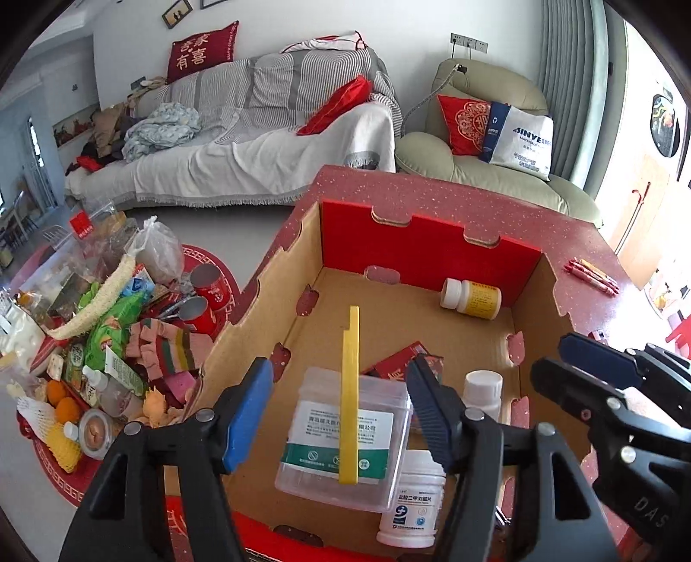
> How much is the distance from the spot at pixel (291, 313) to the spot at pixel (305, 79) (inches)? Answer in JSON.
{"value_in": 62}
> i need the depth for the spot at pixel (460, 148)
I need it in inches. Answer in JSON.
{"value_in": 40}
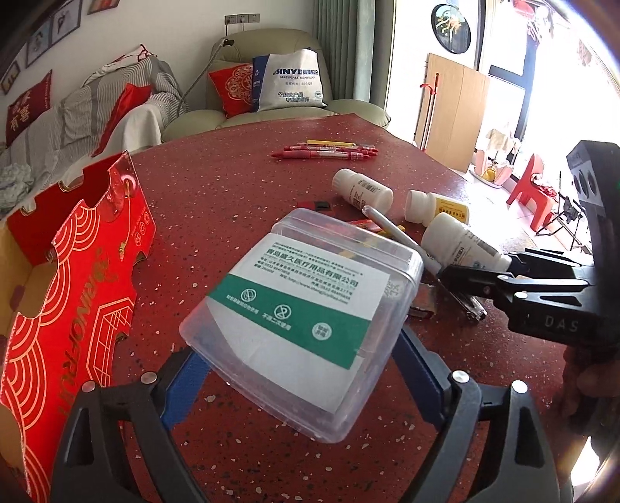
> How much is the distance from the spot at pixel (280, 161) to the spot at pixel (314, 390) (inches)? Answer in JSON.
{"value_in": 14}
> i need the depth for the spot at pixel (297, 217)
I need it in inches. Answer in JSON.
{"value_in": 5}
